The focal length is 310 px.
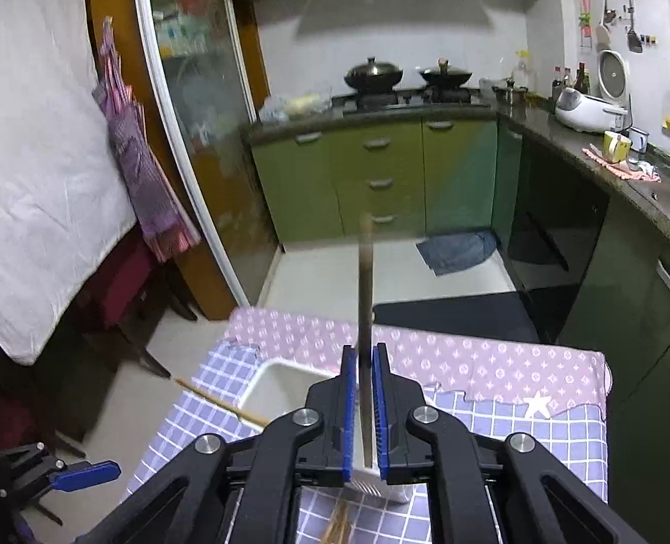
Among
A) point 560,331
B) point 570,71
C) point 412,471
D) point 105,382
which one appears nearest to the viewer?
point 412,471

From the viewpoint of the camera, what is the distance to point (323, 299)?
158.4 centimetres

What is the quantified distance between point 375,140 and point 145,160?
104.1cm

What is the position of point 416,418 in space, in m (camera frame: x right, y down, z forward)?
(0.021, 0.040, 0.076)

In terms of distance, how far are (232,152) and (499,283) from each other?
148.4 centimetres

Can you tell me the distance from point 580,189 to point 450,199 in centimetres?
90.0

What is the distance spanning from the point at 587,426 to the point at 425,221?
155.1 centimetres

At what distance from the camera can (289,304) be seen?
1607 millimetres

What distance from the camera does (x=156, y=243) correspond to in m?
1.18

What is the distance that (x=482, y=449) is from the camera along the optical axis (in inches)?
2.57

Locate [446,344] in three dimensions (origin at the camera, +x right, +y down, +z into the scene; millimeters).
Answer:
(155, 101, 407)

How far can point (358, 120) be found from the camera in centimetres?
136.7

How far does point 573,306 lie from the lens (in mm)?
838

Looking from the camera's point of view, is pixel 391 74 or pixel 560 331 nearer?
pixel 560 331

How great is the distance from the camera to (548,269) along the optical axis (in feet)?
3.35

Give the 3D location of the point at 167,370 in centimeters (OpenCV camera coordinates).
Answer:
(-83.6, 47.3, 132.9)

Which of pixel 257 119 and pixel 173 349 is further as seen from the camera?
pixel 257 119

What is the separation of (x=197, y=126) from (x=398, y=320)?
1210 mm

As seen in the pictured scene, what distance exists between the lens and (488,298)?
4.512ft

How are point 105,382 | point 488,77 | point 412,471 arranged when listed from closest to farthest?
1. point 412,471
2. point 105,382
3. point 488,77

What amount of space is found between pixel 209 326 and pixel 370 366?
64.45 inches

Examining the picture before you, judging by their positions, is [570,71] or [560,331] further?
[570,71]

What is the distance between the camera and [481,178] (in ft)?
4.88
